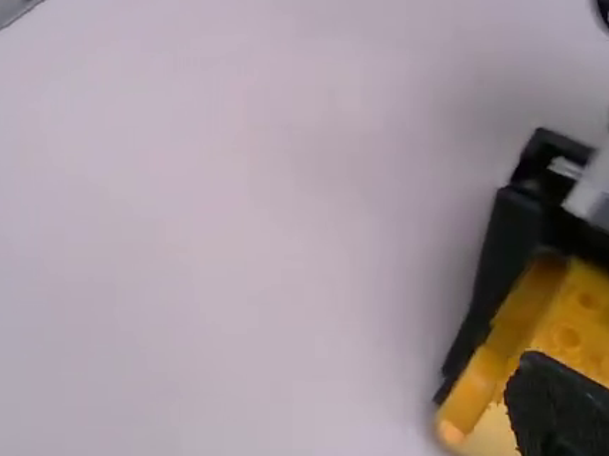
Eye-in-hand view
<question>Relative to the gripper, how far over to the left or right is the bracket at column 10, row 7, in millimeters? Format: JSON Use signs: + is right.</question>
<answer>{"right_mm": -166}</answer>
